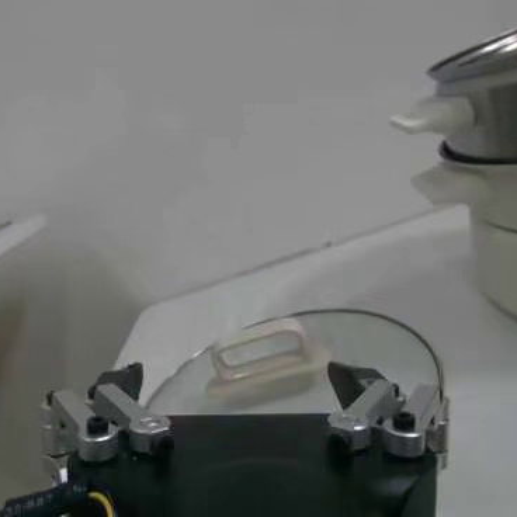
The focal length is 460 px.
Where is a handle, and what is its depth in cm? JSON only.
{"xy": [443, 115], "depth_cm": 34.7}
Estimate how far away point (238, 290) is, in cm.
69.4
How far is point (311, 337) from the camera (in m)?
0.493
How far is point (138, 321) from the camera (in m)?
0.728
